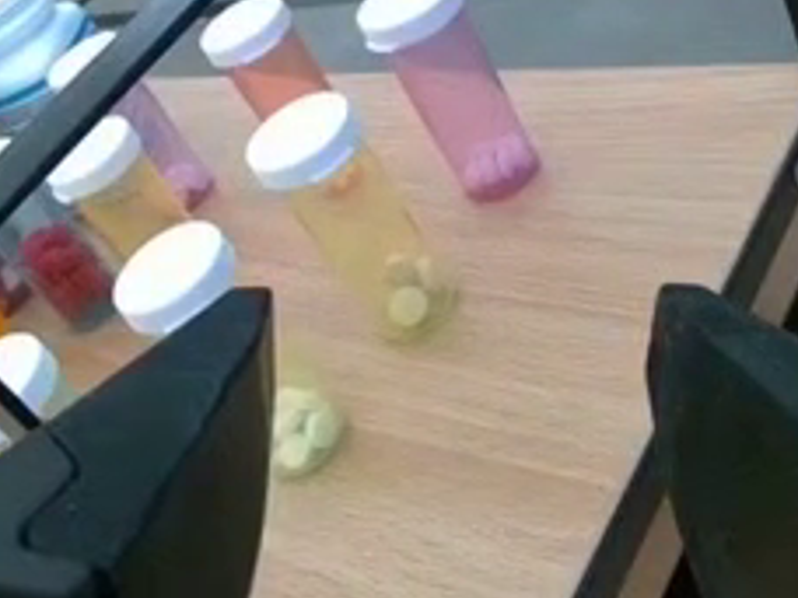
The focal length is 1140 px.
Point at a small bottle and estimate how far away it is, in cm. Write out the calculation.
Position in the image: (411, 15)
Edges: (413, 105), (492, 66)
Apparent span = √((492 − 413)² + (105 − 66)²) = 88 px
Real span ≈ 2.3 cm
Distance from the camera = focal length × real span / apparent span = 1140 × 2.3 / 88 = 29.8 cm
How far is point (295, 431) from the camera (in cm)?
26.8
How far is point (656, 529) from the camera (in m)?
0.240
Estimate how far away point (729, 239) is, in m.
0.255
